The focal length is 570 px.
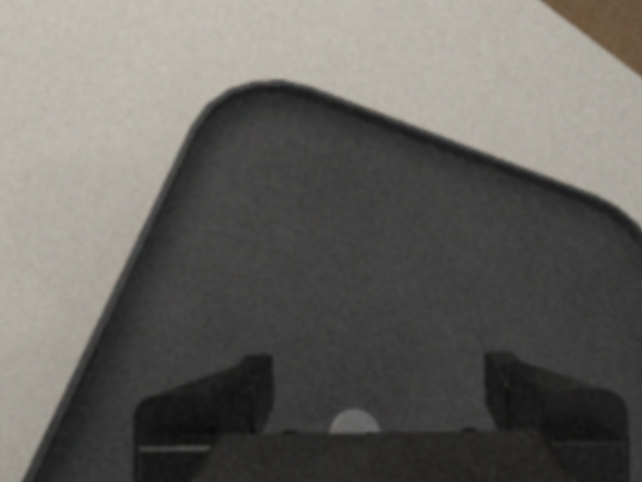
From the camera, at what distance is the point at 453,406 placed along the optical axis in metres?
0.231

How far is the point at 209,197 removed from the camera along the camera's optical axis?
0.775ft

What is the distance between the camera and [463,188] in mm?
268

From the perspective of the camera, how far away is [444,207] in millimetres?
261

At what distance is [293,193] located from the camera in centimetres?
24.6

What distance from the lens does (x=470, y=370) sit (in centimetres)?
23.7

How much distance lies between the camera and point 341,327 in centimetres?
23.1

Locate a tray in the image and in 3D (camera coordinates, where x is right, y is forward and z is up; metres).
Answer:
[348, 322], at (0.012, 0.232, -0.031)
